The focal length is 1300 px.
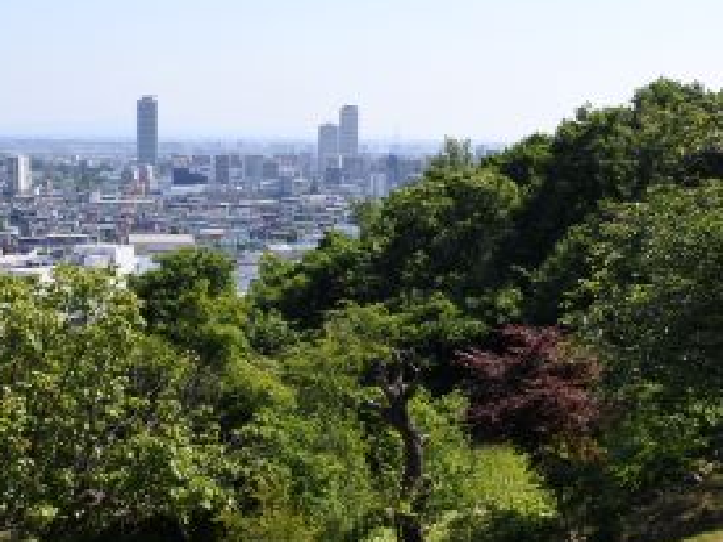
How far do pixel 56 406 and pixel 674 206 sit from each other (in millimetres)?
9137

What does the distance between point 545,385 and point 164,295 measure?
17.8 meters

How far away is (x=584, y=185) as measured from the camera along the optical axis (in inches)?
1580

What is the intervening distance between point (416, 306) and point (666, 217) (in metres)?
18.8

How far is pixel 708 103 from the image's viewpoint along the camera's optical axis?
3759cm

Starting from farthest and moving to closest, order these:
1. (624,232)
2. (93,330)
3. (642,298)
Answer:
1. (624,232)
2. (642,298)
3. (93,330)

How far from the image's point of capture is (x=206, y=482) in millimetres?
13209

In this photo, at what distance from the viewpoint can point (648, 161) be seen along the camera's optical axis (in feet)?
118

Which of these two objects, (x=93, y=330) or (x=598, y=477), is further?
(x=598, y=477)

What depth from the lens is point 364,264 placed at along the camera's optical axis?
1762 inches

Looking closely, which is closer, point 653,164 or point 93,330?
point 93,330

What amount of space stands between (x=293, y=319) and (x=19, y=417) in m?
31.9

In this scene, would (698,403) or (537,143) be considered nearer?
(698,403)

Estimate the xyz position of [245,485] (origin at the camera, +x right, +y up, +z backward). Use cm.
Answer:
(-167, -310, -1871)

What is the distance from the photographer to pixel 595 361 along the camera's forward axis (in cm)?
1766

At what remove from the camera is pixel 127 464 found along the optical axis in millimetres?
12924

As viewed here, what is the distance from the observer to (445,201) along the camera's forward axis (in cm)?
4343

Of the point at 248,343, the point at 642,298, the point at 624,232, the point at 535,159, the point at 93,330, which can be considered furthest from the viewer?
the point at 535,159

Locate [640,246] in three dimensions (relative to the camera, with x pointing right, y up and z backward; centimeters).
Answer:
(465, 41, -2180)

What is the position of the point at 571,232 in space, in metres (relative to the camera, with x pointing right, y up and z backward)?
(5.50, 0.99, -34.12)

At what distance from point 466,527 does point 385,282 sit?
27.3m

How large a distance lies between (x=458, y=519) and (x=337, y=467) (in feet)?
14.7

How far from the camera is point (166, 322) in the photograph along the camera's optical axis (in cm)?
3029
